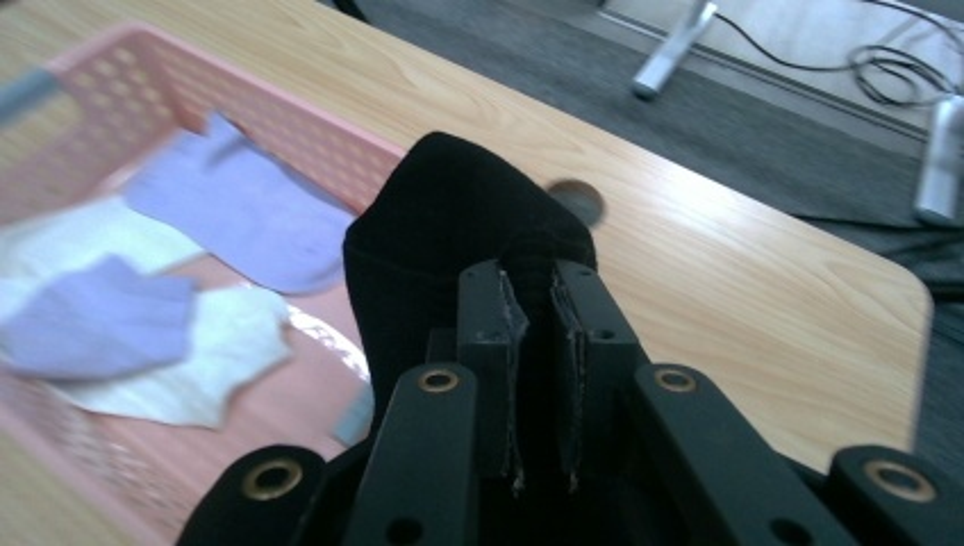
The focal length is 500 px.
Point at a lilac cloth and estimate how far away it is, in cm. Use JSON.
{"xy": [214, 187], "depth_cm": 35.2}
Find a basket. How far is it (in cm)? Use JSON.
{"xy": [139, 85], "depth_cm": 34.6}
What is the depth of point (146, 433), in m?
0.275
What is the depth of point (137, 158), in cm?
36.6
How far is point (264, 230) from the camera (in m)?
0.340
